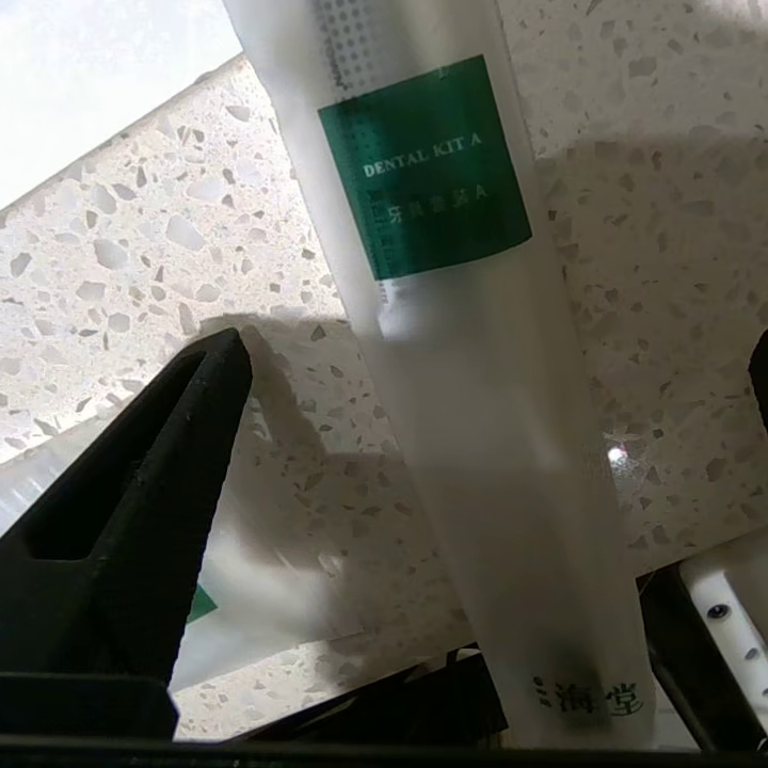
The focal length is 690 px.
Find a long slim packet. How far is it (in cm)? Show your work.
Location: (456, 352)
Edge pixels: (379, 396), (572, 320)
Size in the image = √((572 − 379)² + (396 − 320)²) = 207 px
True size ≈ 3.8 cm
Depth = focal length × true size ÷ size in the image = 690 × 3.8 ÷ 207 = 12.7 cm
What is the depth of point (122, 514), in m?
0.085
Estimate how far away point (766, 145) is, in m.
0.113
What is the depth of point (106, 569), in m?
0.078
